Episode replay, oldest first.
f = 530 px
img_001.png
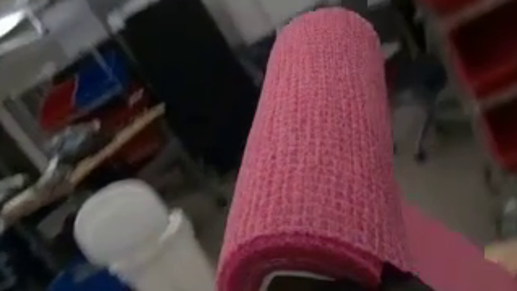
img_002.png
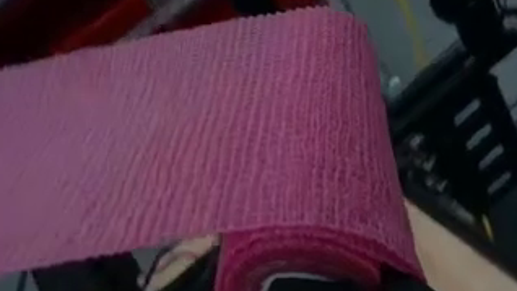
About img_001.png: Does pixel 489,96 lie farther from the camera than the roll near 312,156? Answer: Yes
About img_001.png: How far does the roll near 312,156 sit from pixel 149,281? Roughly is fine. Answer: Approximately 9 feet.
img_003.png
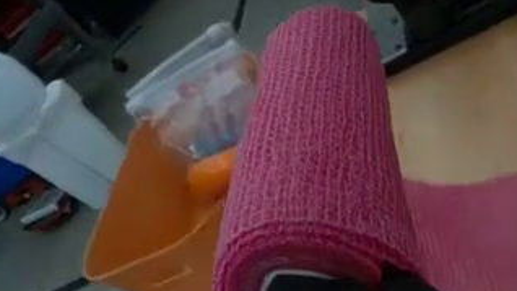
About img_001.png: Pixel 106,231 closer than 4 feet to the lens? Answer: No
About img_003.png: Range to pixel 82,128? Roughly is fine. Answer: Its depth is about 9 feet.
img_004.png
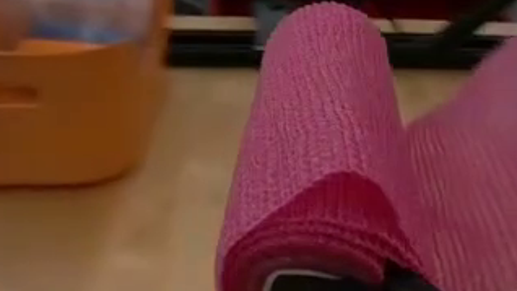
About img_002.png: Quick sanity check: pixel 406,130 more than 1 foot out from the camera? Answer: Yes
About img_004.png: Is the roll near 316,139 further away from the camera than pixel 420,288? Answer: Yes
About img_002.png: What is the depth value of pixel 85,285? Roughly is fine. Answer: 2 feet, roughly.
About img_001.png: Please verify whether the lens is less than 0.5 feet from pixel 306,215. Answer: Yes
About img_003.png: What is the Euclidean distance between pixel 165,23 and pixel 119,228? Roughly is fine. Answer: Around 13 feet.
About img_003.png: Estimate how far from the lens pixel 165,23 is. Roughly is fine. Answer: Estimated at 15 feet.
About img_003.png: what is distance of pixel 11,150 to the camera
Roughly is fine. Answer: I'd estimate 9 feet.
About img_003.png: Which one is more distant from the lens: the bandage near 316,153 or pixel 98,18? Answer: Pixel 98,18 is the more distant one.
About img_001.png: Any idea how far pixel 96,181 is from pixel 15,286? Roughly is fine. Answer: Close to 3 feet.
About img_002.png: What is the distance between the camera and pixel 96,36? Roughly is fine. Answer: Around 6 feet.
